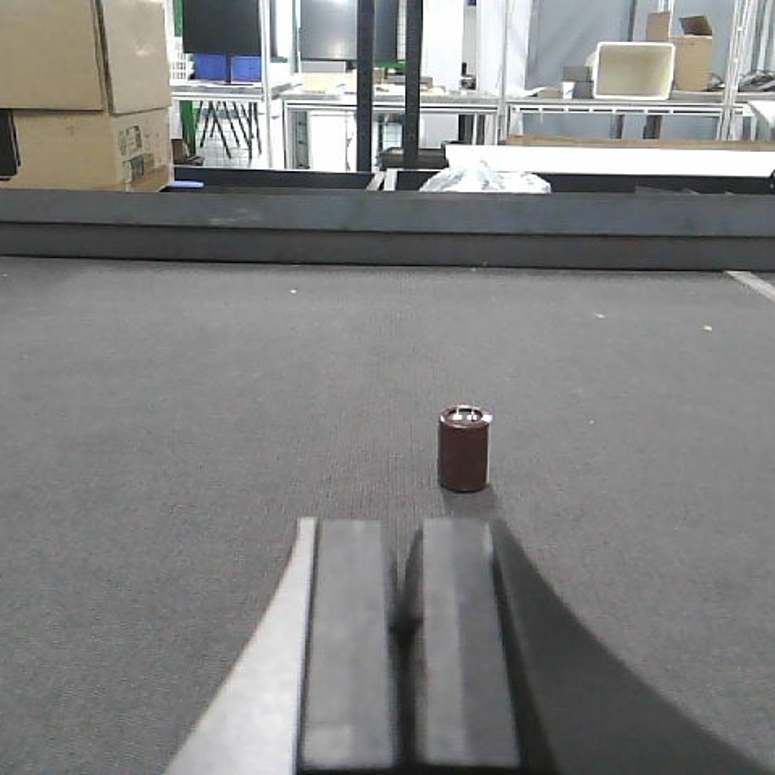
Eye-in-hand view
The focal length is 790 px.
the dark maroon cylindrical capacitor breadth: 2.7 cm.
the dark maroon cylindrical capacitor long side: 4.8 cm.
